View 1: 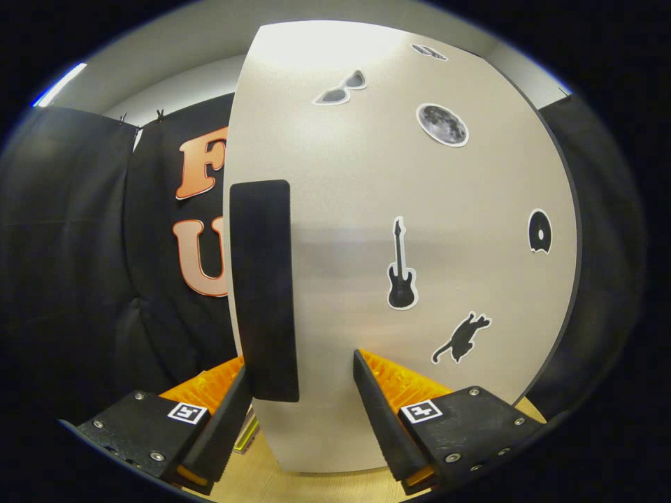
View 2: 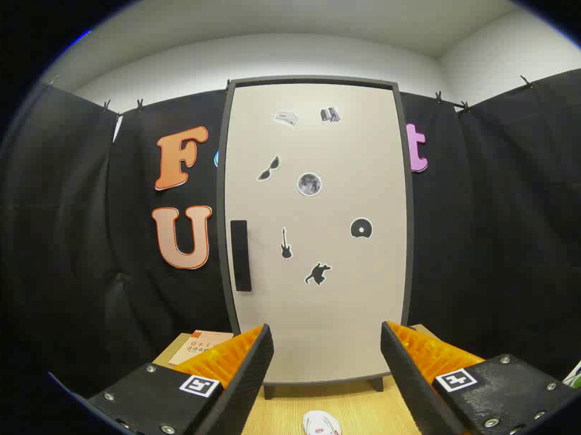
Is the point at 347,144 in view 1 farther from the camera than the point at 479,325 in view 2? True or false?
False.
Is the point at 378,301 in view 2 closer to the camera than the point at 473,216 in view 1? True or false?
False.
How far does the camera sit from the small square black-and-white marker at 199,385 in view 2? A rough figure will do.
67 mm.
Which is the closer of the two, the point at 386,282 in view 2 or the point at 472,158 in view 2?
The point at 386,282 in view 2.
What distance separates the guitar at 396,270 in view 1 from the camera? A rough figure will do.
153 mm.
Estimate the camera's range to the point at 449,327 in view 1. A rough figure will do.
157 mm.
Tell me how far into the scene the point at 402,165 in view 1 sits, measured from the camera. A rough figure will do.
152 mm.
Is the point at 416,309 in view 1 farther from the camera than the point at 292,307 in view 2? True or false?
False.
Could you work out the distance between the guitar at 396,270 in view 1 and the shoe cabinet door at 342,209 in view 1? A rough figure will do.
59 mm.
